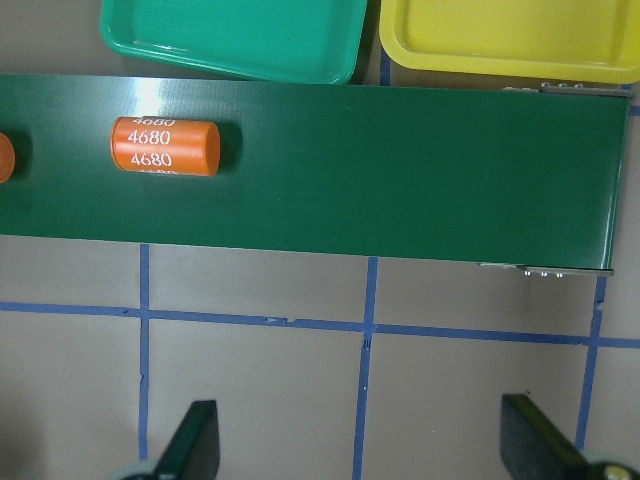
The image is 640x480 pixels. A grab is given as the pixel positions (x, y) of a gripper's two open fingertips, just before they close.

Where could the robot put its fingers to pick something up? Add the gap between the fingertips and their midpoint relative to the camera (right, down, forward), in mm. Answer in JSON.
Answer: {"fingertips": [[168, 186], [171, 109]], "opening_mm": 67, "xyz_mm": [-134, -81, 410]}

